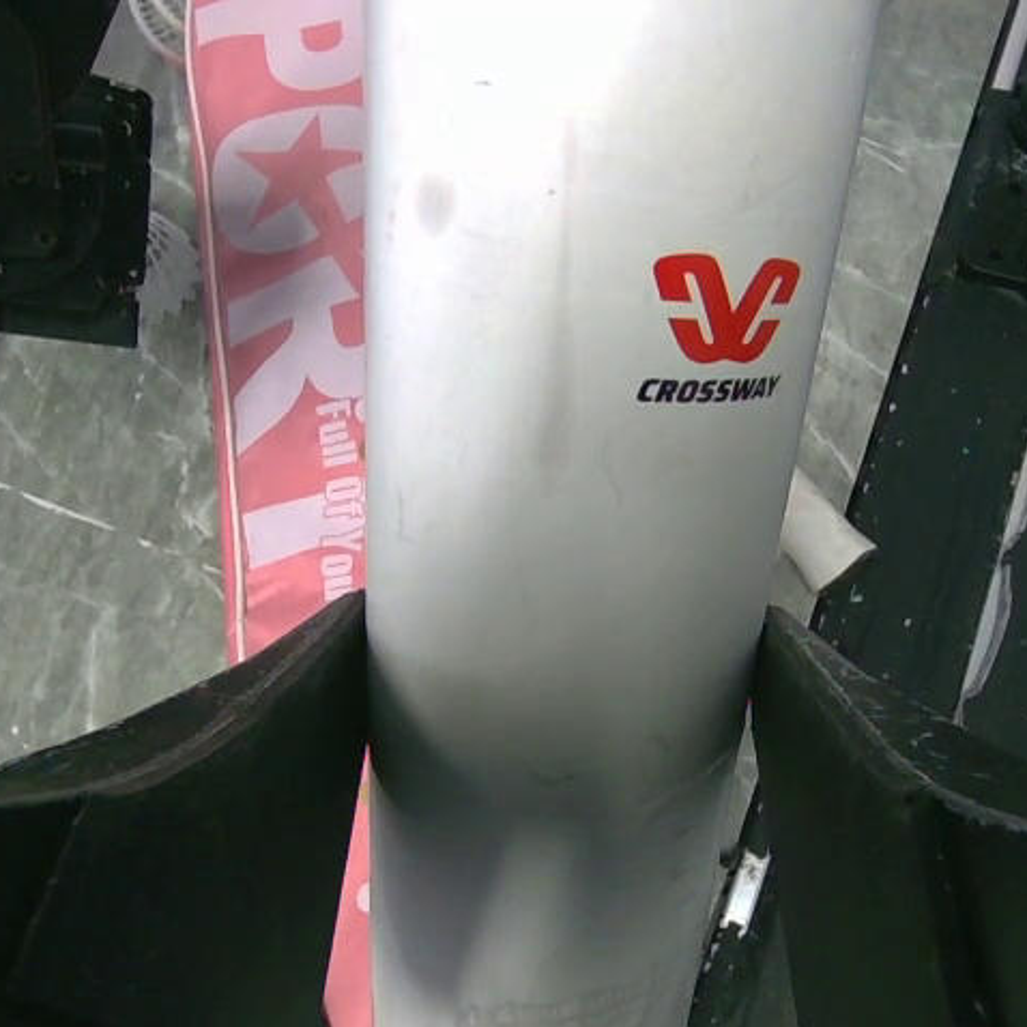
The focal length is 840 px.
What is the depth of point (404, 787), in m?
0.123
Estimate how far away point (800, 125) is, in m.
0.089
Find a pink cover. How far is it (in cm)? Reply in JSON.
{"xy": [276, 65], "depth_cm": 45.7}
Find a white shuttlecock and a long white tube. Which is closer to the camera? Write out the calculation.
White shuttlecock: at (170, 256), depth ≈ 46.9 cm
Long white tube: at (611, 177), depth ≈ 8.5 cm
Depths: 8.5 < 46.9
Closer to the camera: long white tube
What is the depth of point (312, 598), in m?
0.367
